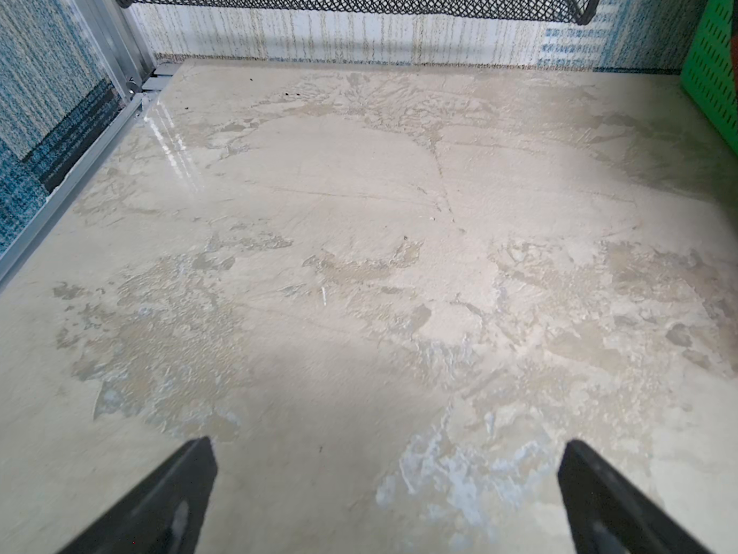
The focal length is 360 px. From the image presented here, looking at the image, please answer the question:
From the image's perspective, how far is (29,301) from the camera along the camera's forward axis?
0.21 metres

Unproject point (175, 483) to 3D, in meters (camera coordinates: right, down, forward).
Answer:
(-0.041, 0.041, 0.081)

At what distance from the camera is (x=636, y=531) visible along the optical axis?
0.234 feet

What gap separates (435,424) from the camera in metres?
0.17

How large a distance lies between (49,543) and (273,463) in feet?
0.28

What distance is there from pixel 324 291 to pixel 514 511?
0.436ft

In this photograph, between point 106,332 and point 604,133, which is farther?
point 604,133

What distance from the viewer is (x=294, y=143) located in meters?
0.29

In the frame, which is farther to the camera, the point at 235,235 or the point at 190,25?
the point at 190,25

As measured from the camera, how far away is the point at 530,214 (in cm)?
23.9

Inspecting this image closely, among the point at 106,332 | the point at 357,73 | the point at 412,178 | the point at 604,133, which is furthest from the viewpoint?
the point at 357,73

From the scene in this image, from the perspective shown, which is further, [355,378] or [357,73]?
[357,73]

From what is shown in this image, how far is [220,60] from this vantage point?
369 mm

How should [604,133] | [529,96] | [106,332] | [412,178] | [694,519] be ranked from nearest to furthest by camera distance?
1. [694,519]
2. [106,332]
3. [412,178]
4. [604,133]
5. [529,96]

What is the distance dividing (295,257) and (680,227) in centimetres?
25.5

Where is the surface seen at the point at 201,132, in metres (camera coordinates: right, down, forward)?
(-0.139, -0.113, 0.299)

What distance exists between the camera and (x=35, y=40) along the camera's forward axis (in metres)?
0.31

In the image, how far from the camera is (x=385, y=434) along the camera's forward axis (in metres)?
0.17

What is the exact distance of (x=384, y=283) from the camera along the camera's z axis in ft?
0.70

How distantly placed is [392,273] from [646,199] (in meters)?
0.19

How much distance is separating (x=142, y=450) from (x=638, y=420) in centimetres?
22.6

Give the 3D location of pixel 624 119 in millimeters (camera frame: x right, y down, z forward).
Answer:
(227, -131, 301)

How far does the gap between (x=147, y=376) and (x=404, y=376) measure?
12.8 centimetres
